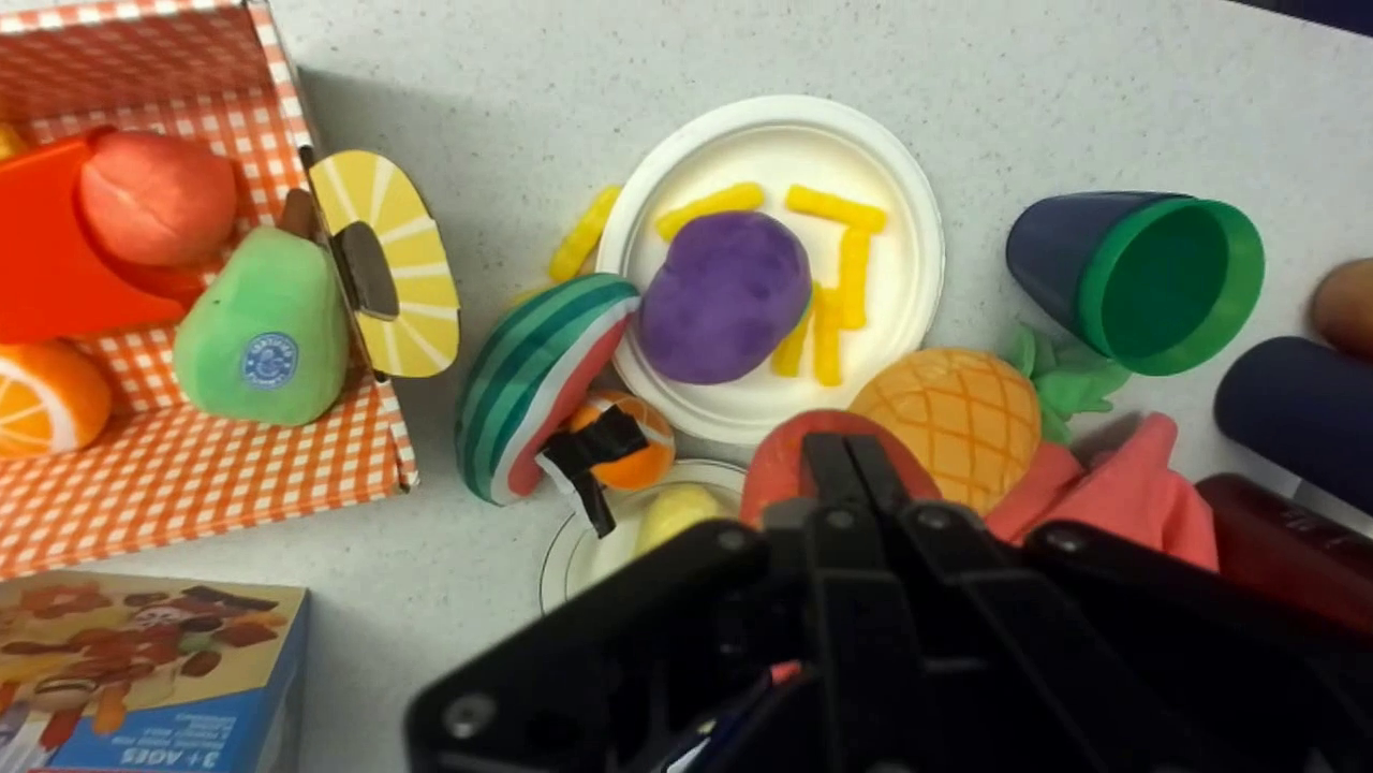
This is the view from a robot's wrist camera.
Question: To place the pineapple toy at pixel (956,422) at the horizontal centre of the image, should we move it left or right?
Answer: left

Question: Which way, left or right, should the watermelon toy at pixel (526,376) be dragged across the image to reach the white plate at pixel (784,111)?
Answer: right

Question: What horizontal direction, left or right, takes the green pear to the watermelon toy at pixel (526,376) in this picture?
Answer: right

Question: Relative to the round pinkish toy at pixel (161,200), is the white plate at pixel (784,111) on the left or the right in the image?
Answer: right

